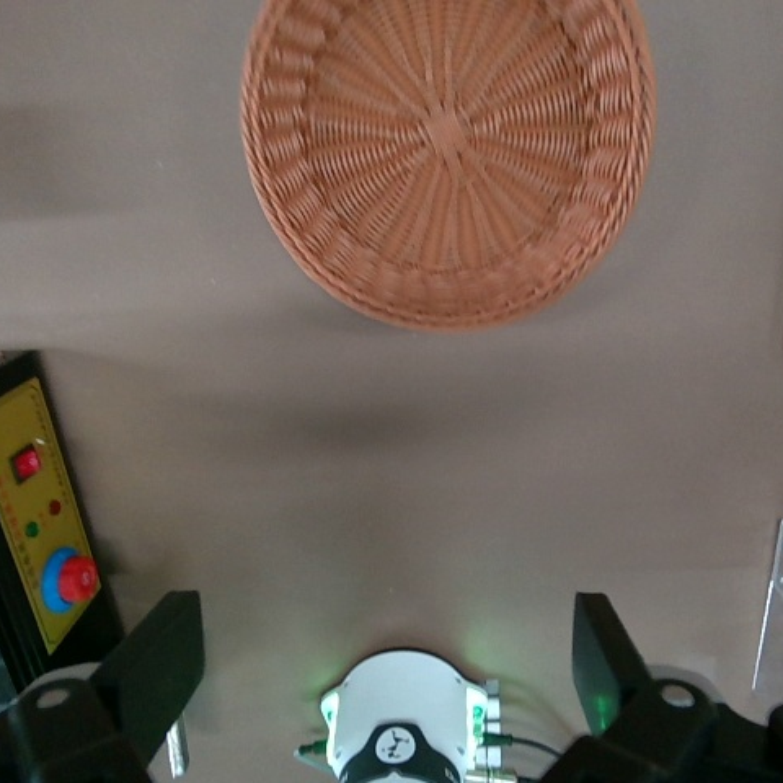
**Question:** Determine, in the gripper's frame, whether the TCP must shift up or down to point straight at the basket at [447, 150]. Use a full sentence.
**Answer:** To aim directly at the basket at [447, 150], the end effector must shift, in its own frame, up.

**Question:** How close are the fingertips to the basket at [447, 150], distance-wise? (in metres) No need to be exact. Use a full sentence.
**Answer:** Right now, the basket at [447, 150] is 0.41 m from the gripper tips.

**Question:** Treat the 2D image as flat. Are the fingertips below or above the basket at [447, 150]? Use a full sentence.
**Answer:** The fingertips appear below the basket at [447, 150] in the 2D image.

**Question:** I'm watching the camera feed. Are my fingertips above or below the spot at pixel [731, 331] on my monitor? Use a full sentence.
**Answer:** The fingertips appear below the spot at pixel [731, 331] in the photo.

